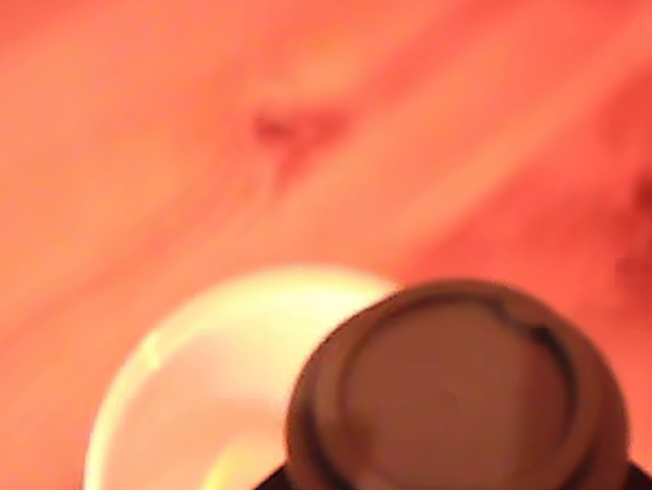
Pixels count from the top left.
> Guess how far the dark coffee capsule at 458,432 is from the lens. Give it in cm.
Approximately 9.2 centimetres.
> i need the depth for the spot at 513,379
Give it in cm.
Approximately 9.5 centimetres.
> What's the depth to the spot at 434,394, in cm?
Approximately 9.4 centimetres.
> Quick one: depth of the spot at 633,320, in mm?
Approximately 299 millimetres.
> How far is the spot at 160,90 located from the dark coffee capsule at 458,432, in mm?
Approximately 255 millimetres.
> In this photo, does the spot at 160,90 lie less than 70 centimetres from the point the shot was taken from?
Yes.
